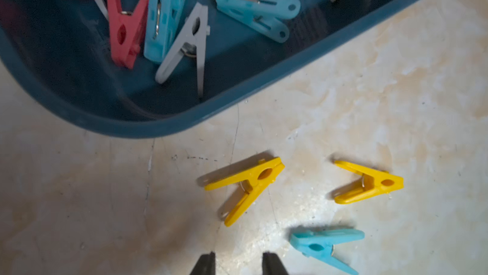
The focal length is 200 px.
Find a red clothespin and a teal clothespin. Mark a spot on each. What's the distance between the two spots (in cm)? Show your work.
Red clothespin: pixel (126, 24), depth ≈ 12.5 cm
Teal clothespin: pixel (257, 8), depth ≈ 13.1 cm
Offset across the image ≈ 8.2 cm
Depth offset = 13.1 - 12.5 = 0.6 cm
Total distance = sqrt(offset across the image^2 + depth offset^2) = sqrt(8.2^2 + 0.6^2) = 8.2 cm
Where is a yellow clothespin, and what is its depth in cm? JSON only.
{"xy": [257, 177], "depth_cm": 13.8}
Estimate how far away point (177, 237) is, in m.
0.140
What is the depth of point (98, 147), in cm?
13.4
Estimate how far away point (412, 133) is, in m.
0.175
